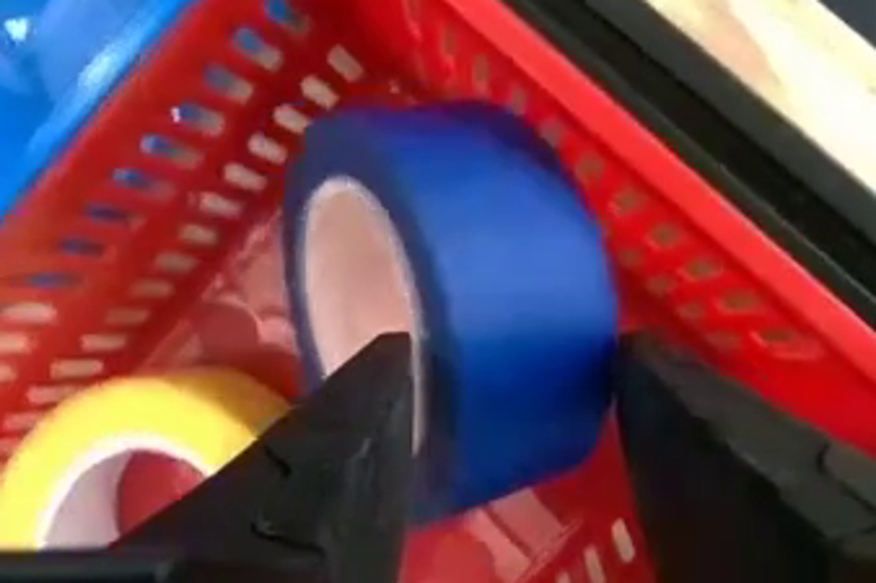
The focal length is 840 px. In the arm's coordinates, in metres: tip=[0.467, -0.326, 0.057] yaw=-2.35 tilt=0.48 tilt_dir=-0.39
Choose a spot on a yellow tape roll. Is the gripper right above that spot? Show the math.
Yellow tape roll: pixel (190, 415)
Going straight down, the gripper lands at: (526, 361)
Offset right in the image ~ -0.059 m
Offset up in the image ~ -0.012 m
Image right, in the arm's axes = (cos(yaw), sin(yaw)) = (cos(-2.35), sin(-2.35)) = (-0.703, -0.711)
Image up, in the arm's axes = (-sin(yaw), cos(yaw)) = (0.711, -0.703)
Move = offset right * image right + offset up * image up = -0.059 * (-0.703, -0.711) + (-0.012) * (0.711, -0.703) = (0.033, 0.050) m
New position = tip + move = (0.467, -0.326) + (0.033, 0.050) = (0.500, -0.276) m
Distance to move = sqrt(0.033**2 + 0.050**2) = 0.060 m
Lined up (within 0.02 m)? 0.060 >= 0.02, so no
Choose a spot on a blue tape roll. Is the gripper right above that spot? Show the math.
Blue tape roll: pixel (444, 237)
Going straight down, the gripper lands at: (526, 361)
Offset right in the image ~ -0.008 m
Offset up in the image ~ 0.016 m
Image right, in the arm's axes = (cos(yaw), sin(yaw)) = (cos(-2.35), sin(-2.35)) = (-0.703, -0.711)
Image up, in the arm's axes = (-sin(yaw), cos(yaw)) = (0.711, -0.703)
Move = offset right * image right + offset up * image up = -0.008 * (-0.703, -0.711) + 0.016 * (0.711, -0.703) = (0.017, -0.006) m
New position = tip + move = (0.467, -0.326) + (0.017, -0.006) = (0.484, -0.332) m
Distance to move = sqrt(0.017**2 + (-0.006)**2) = 0.018 m
Lined up (within 0.02 m)? 0.018 < 0.02, so yes
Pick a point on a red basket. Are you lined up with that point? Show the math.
Red basket: pixel (123, 281)
Going straight down, the gripper lands at: (526, 361)
Offset right in the image ~ -0.074 m
Offset up in the image ~ 0.010 m
Image right, in the arm's axes = (cos(yaw), sin(yaw)) = (cos(-2.35), sin(-2.35)) = (-0.703, -0.711)
Image up, in the arm's axes = (-sin(yaw), cos(yaw)) = (0.711, -0.703)
Move = offset right * image right + offset up * image up = -0.074 * (-0.703, -0.711) + 0.010 * (0.711, -0.703) = (0.059, 0.046) m
New position = tip + move = (0.467, -0.326) + (0.059, 0.046) = (0.526, -0.280) m
Distance to move = sqrt(0.059**2 + 0.046**2) = 0.075 m
Lined up (within 0.02 m)? 0.075 >= 0.02, so no
